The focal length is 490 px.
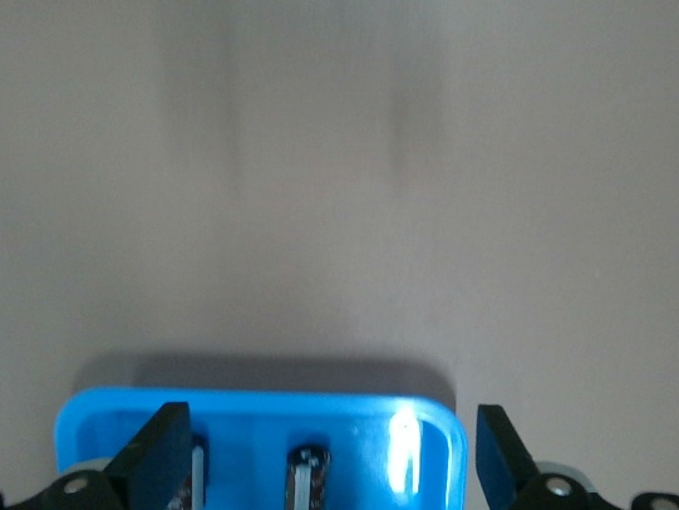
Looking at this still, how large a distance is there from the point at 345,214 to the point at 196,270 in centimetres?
10.4

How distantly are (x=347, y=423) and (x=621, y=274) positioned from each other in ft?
0.683

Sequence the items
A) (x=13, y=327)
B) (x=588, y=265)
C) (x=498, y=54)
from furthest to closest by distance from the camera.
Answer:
(x=13, y=327) → (x=588, y=265) → (x=498, y=54)

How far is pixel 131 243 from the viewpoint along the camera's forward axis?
31.9cm

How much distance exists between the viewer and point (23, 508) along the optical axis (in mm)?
109

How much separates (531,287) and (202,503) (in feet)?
0.863

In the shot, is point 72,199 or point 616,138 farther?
point 72,199

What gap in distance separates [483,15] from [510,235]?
133mm

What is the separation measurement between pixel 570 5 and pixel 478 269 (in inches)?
6.52

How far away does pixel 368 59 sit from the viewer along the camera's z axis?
28.6 centimetres

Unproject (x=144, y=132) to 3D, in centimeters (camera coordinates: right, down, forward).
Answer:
(-11.9, -7.5, 30.3)

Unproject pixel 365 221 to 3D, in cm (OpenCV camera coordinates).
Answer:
(1.7, -2.1, 30.7)

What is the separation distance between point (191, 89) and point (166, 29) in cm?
3.7

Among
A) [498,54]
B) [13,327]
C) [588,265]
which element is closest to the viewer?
[498,54]

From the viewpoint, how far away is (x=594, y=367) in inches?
12.59

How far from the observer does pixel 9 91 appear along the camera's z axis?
302mm

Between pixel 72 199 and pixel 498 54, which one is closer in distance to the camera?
pixel 498 54

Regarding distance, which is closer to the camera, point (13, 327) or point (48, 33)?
point (48, 33)

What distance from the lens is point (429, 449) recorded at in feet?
1.078

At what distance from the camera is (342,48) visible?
0.937 ft

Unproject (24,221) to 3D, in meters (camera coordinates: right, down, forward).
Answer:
(-0.201, -0.021, 0.319)

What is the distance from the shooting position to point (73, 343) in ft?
1.101

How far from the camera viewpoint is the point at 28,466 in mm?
359
